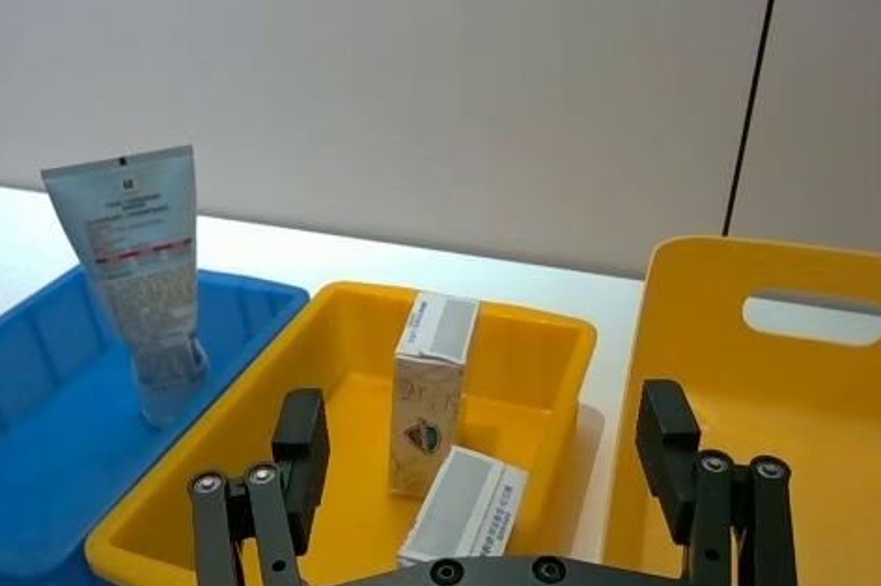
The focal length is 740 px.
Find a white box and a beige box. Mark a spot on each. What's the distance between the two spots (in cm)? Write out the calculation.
White box: at (471, 506), depth: about 26.6 cm
Beige box: at (437, 334), depth: about 36.2 cm
Gap across the image: about 6.2 cm
Depth gap = 36.2 - 26.6 = 9.6 cm
Distance = sqrt(gap across the image^2 + depth gap^2) = sqrt(6.2^2 + 9.6^2) = 11.4 cm
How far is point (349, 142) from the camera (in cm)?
63.1
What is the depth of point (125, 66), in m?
0.671
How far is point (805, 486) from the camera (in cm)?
40.8
